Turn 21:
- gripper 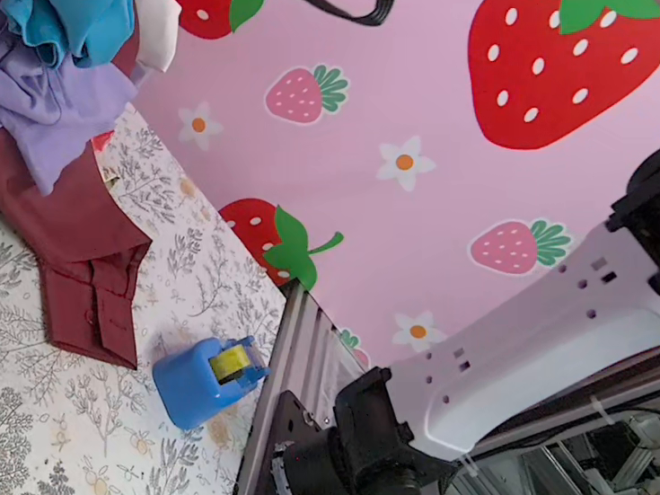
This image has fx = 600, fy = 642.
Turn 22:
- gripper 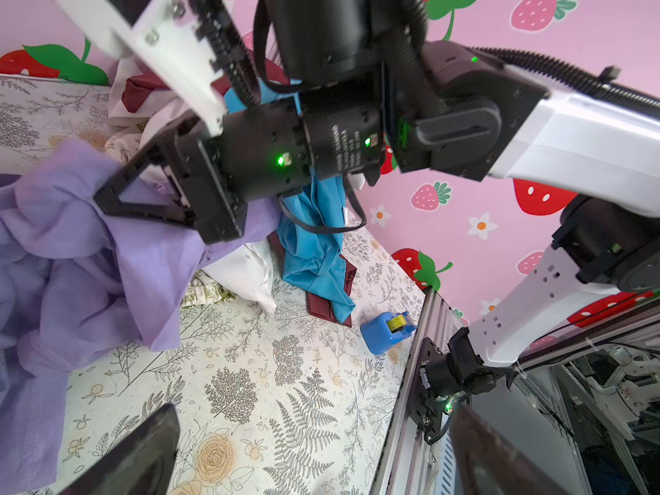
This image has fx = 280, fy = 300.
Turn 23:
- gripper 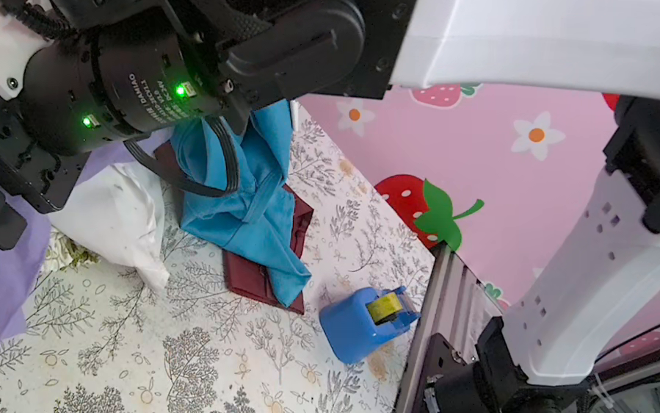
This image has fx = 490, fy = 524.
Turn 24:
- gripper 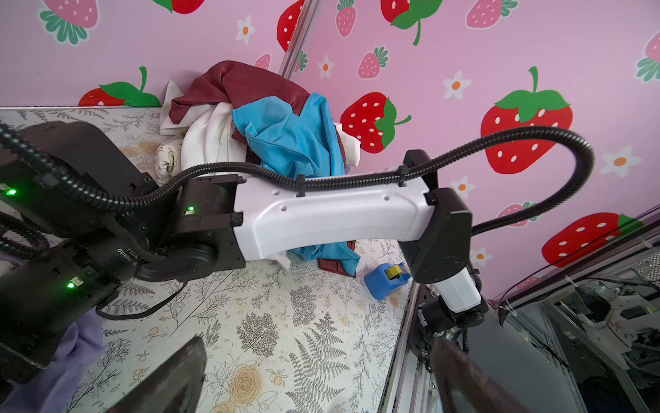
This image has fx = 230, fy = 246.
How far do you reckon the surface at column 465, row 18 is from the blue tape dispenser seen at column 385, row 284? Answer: 60.7 centimetres
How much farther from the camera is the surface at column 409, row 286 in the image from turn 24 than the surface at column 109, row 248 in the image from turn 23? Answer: 23.7 centimetres
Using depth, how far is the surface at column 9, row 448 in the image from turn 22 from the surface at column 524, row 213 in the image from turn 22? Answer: 82.6 centimetres
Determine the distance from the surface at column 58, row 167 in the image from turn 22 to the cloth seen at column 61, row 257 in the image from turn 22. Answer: 5.3 centimetres
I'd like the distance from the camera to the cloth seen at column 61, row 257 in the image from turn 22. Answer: 17.1 centimetres
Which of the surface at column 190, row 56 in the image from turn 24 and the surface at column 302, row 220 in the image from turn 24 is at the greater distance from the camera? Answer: The surface at column 190, row 56 in the image from turn 24
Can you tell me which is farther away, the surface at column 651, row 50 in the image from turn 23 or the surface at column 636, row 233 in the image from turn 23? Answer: The surface at column 636, row 233 in the image from turn 23
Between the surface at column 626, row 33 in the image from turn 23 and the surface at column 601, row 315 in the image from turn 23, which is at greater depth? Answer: The surface at column 601, row 315 in the image from turn 23
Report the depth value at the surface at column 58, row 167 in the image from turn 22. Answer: 15.8 centimetres
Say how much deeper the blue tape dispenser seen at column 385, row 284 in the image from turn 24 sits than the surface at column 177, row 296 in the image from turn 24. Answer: 16.4 centimetres
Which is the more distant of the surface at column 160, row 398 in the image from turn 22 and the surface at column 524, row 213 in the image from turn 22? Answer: The surface at column 524, row 213 in the image from turn 22
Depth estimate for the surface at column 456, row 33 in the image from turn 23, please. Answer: 19.6 centimetres
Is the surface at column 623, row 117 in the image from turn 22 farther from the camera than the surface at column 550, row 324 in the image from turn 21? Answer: No
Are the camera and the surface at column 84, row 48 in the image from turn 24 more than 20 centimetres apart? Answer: Yes
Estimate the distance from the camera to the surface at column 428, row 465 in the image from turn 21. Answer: 53.8 centimetres
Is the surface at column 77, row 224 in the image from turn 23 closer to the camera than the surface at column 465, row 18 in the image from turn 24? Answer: Yes
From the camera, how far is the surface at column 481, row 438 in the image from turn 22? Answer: 7.7 centimetres
